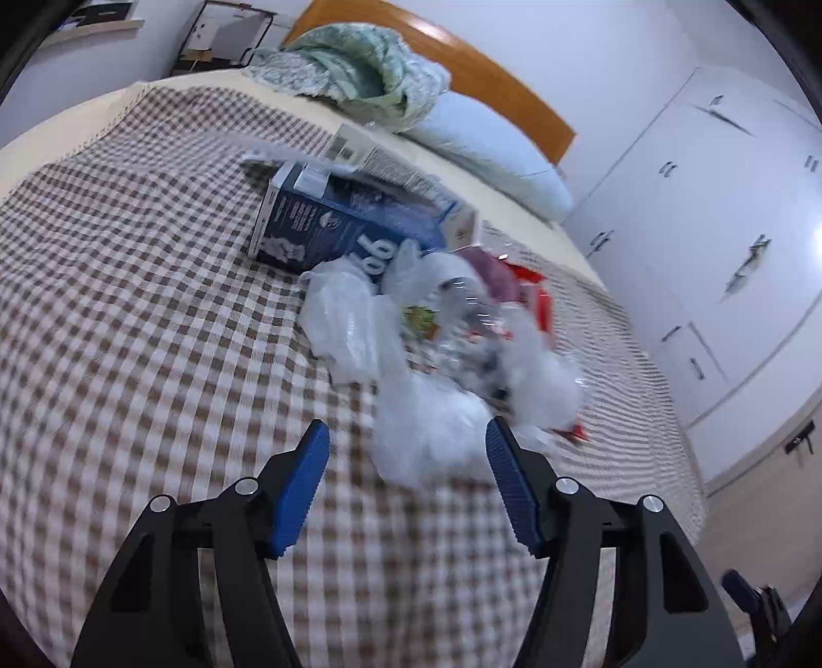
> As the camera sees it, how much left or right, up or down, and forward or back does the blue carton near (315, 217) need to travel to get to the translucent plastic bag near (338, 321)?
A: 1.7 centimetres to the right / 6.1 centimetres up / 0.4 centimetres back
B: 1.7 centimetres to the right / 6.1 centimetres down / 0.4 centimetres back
B
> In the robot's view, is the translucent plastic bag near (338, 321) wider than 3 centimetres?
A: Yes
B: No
A
